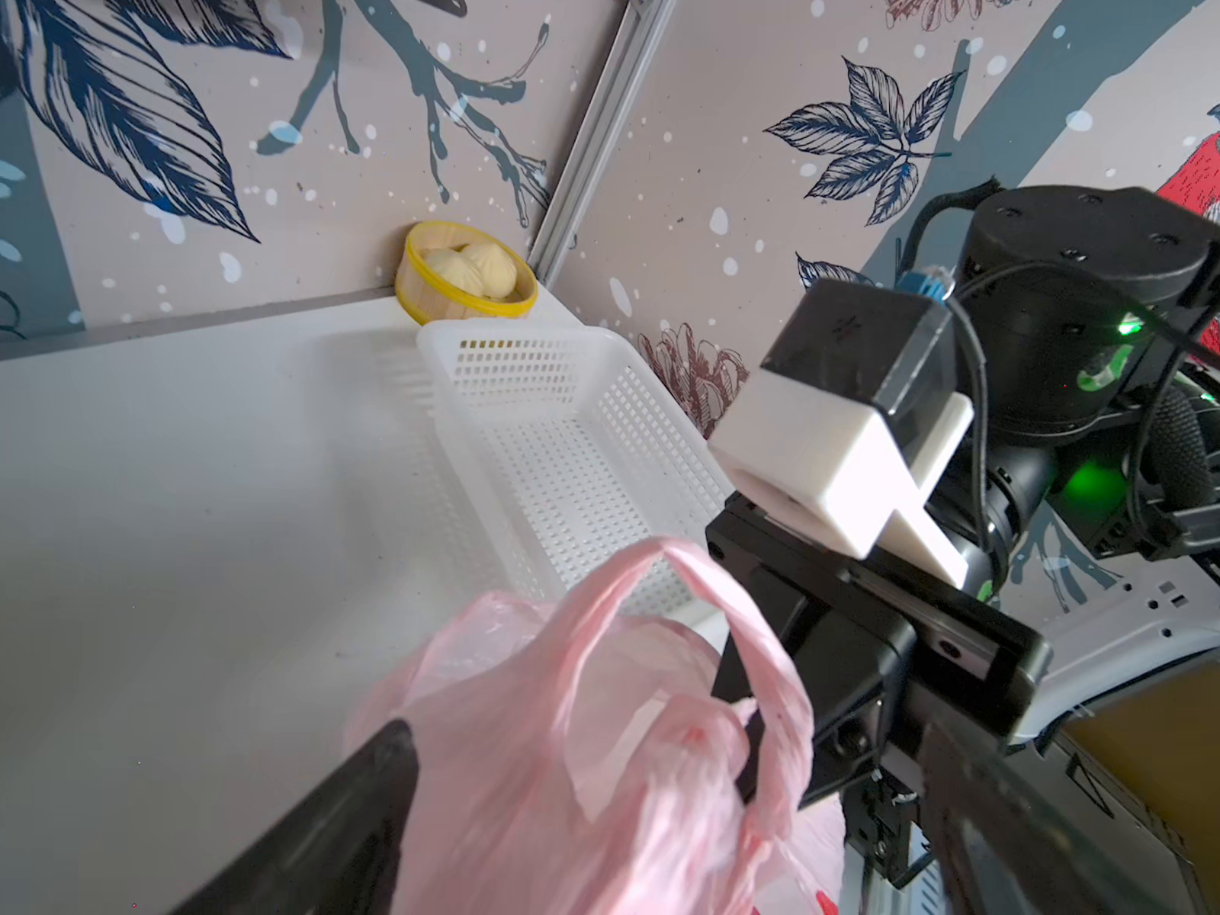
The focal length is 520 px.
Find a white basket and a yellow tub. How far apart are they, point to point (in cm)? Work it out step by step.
White basket: at (585, 465), depth: about 60.7 cm
Yellow tub: at (432, 300), depth: about 59.9 cm
Difference in the image plane: about 25.2 cm
Depth difference = 60.7 - 59.9 = 0.8 cm
Straight-line distance = sqrt(difference in the image plane^2 + depth difference^2) = sqrt(25.2^2 + 0.8^2) = 25.2 cm
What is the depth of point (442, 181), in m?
0.660
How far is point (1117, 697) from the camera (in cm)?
42.4
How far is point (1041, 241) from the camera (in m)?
0.153
